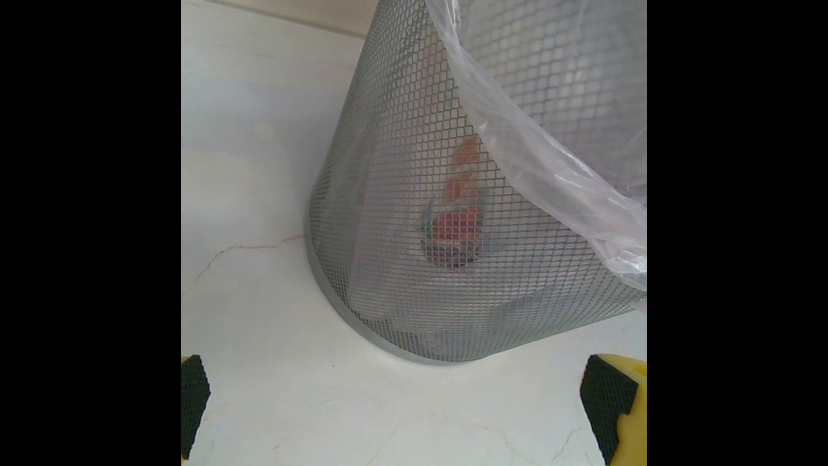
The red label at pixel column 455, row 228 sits 3.5 inches from the gripper's fingertips.
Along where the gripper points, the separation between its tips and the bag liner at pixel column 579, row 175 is 1.4 inches.
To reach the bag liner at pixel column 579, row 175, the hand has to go right.
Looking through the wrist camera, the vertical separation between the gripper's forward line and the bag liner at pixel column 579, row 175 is 1.6 inches up.
